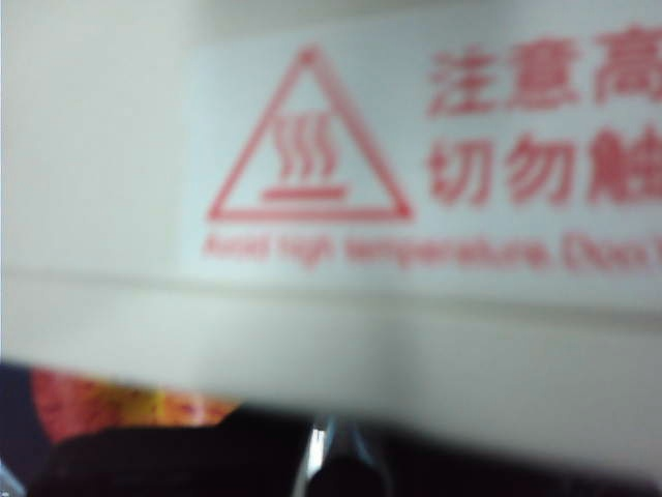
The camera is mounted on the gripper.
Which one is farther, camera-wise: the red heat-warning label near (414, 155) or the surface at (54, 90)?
The surface at (54, 90)
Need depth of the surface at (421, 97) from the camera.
About 10.7 centimetres
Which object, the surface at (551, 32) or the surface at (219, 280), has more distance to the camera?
The surface at (219, 280)
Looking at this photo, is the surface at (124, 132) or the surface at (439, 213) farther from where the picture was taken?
The surface at (124, 132)
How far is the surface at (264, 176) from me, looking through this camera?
About 11.9 centimetres
